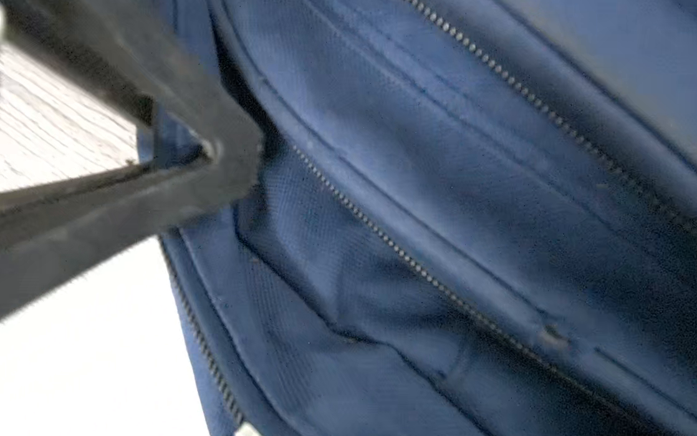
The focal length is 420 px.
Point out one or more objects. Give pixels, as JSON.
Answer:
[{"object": "bag", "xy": [522, 179]}]

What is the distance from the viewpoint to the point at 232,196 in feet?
0.303

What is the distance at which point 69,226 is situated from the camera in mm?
58

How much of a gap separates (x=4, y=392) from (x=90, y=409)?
1.57 inches

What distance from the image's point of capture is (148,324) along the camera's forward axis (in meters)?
0.155

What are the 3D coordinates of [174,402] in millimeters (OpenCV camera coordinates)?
(-70, 69, 155)

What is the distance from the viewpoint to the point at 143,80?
6.7 centimetres

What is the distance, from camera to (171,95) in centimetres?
6.9

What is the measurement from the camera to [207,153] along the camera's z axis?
0.283 ft

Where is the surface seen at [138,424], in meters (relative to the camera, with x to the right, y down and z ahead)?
(-0.085, 0.079, 0.153)

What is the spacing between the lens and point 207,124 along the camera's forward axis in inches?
3.12

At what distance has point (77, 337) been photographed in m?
0.152
